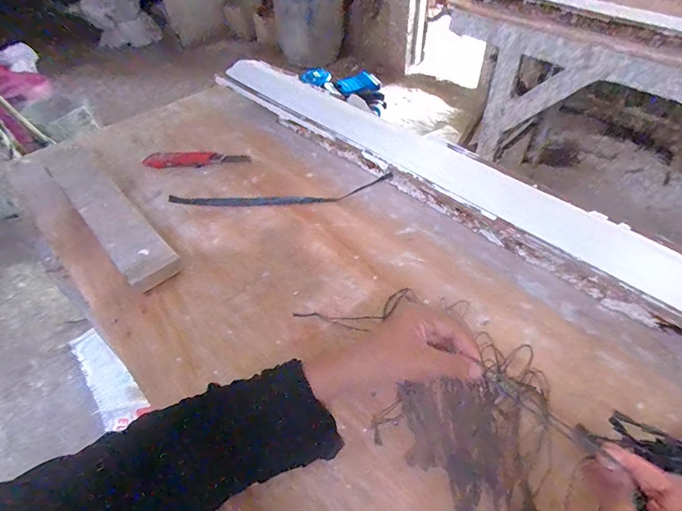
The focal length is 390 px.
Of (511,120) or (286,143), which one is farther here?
(511,120)

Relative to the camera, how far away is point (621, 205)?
6.404 feet

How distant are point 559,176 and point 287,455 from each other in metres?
2.102

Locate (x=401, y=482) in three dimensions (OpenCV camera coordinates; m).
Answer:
(0.055, 0.206, 0.355)

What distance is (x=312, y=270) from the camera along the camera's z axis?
52.3cm

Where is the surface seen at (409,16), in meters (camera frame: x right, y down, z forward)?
(0.417, -1.461, 2.401)

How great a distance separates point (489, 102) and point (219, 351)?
128.0cm

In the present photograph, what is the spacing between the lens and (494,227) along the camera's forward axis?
0.522 metres

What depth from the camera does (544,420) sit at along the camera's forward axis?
0.387 metres

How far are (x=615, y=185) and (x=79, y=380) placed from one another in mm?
2414

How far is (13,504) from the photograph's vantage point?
0.877ft

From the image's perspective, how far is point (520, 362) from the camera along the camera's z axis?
431 millimetres

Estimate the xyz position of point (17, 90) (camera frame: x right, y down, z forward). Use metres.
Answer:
(-1.699, -0.865, 2.059)

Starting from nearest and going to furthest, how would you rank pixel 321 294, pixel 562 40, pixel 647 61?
pixel 321 294 → pixel 647 61 → pixel 562 40

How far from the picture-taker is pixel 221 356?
0.442 m

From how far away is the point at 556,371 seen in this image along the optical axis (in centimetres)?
42.2

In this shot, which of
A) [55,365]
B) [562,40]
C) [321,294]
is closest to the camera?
[321,294]

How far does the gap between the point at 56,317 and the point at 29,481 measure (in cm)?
135.6

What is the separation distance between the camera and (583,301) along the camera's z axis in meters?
0.485

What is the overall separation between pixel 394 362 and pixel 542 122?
1.878 metres

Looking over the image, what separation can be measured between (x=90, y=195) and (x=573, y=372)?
27.68 inches

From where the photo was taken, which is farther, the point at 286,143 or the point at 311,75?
the point at 311,75

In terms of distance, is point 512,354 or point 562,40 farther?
point 562,40
